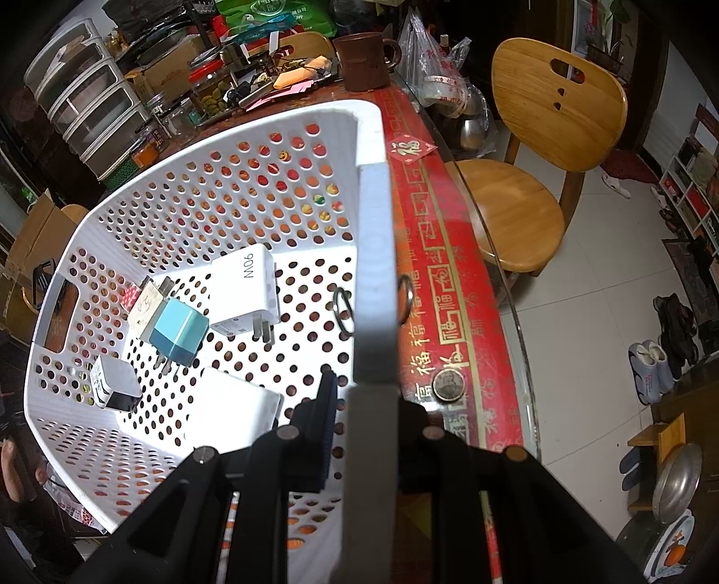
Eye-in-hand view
The surface at (462, 244) has a depth from the camera of 0.22 m.
The direct distance between the surface at (281, 285) and the surface at (310, 450) works out to 0.16 m.
Of the two, the surface at (508, 361) and the surface at (285, 215), the farther is the surface at (285, 215).
The surface at (165, 318) appears at a camera distance of 0.19 m.
